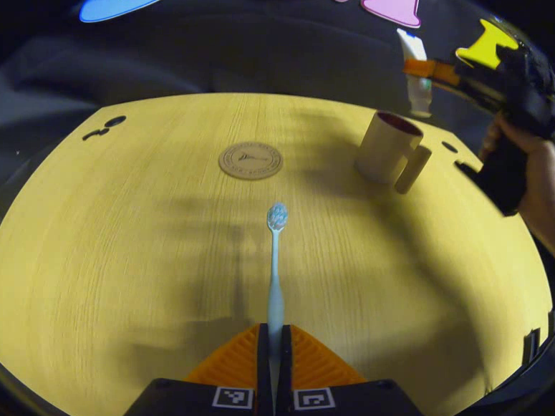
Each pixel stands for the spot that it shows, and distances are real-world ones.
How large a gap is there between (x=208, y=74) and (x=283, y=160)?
34.0 cm

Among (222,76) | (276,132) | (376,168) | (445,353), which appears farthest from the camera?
(222,76)

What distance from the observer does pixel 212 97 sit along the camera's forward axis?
477 mm

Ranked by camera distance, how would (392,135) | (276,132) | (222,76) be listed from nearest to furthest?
(392,135) → (276,132) → (222,76)

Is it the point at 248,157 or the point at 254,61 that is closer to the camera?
the point at 248,157

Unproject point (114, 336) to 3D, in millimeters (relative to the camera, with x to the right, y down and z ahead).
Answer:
(-146, 124, 134)

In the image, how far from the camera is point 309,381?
0.07 m

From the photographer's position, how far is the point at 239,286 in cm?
18.9

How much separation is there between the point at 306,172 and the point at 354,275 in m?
0.17

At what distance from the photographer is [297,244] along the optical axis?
8.97 inches

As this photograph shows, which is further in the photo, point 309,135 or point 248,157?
point 309,135

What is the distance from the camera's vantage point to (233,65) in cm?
41.5

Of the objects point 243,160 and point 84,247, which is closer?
point 84,247

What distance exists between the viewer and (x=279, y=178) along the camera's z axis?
29.6cm

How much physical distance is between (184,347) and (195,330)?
0.02 meters

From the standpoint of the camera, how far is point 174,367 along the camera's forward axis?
5.02 inches

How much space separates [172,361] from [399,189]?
1.077 ft

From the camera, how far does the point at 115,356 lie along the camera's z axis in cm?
11.9

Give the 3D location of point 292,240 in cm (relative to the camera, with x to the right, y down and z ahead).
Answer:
(1.5, 3.7, 23.1)

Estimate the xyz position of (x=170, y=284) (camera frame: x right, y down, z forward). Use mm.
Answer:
(-97, 77, 180)

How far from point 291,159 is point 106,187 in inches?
10.63

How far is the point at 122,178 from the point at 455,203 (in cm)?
52.4

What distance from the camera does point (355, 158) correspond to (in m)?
0.34
